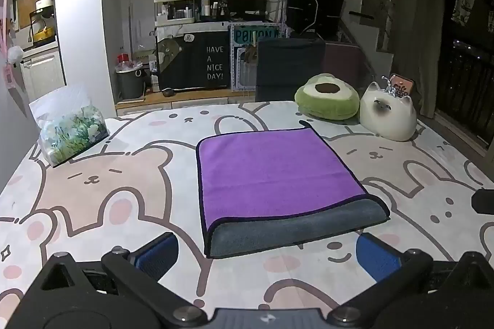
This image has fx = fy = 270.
Any idea how wide the avocado cushion is, in inches?
6.8
Say the depth of the towel. In inches, please.
20.0
Please report the distance between the lens and the plastic bag. In inches, please.
20.3
Which of the avocado cushion or the bed cover is the shorter distance from the camera?
bed cover
If you measured straight from the towel seen at (279, 175) to the plastic bag seen at (71, 125) with a ruler, what would you get, in inches?
19.9
